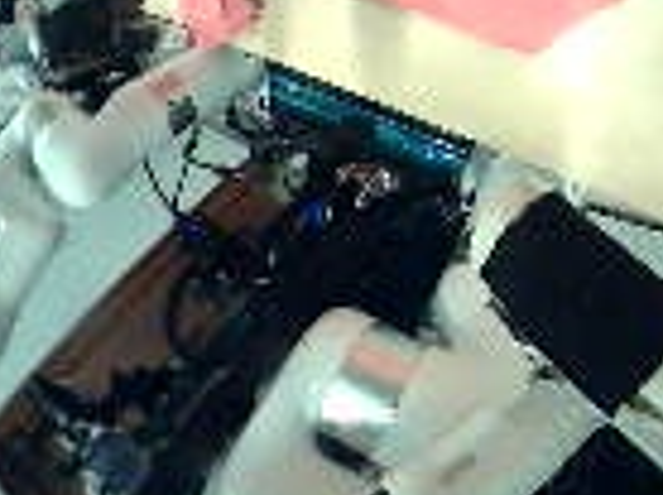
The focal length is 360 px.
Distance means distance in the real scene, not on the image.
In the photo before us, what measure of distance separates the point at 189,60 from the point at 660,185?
1.871ft

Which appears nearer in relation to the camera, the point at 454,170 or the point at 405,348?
the point at 405,348

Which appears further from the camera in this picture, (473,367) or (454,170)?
(454,170)

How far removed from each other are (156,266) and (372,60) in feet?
5.255

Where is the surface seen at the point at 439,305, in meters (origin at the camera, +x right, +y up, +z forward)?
(0.087, -0.051, 0.301)

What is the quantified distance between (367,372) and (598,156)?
0.856 feet

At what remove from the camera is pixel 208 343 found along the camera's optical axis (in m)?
0.728

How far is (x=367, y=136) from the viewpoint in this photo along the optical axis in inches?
18.94

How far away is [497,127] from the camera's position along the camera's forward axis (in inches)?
11.86

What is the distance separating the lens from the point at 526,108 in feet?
0.878

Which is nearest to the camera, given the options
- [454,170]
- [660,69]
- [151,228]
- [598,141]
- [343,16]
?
[660,69]

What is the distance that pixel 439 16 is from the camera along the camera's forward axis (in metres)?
0.245

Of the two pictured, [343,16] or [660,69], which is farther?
[343,16]

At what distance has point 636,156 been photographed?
240 millimetres

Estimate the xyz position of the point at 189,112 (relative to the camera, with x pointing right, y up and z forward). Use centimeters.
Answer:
(-19.2, 16.4, 44.3)

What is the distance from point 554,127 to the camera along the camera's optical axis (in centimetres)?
26.6

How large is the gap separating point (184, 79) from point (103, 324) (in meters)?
1.451

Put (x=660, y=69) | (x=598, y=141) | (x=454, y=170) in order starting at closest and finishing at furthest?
1. (x=660, y=69)
2. (x=598, y=141)
3. (x=454, y=170)

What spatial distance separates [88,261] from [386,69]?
5.615ft

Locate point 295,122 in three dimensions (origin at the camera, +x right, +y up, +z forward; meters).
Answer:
(-0.061, 0.192, 0.550)

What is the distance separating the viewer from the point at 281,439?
10.64 inches

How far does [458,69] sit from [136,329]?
168.3cm

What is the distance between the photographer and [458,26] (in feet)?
0.797
